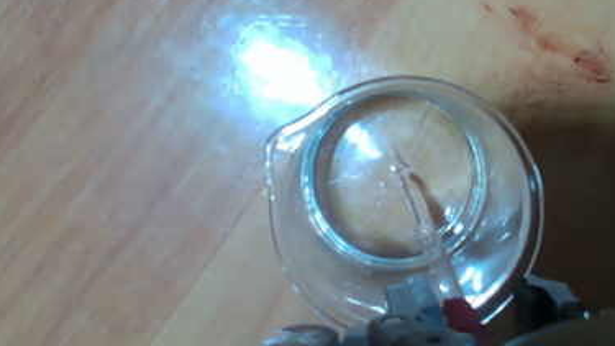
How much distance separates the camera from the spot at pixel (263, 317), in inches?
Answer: ~12.8in
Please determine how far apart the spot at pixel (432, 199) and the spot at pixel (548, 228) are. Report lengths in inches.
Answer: ~2.0in
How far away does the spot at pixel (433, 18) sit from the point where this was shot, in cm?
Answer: ~31.0cm
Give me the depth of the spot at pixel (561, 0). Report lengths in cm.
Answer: ~30.5cm
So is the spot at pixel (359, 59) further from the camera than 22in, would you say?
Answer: no
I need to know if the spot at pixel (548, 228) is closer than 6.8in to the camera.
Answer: no
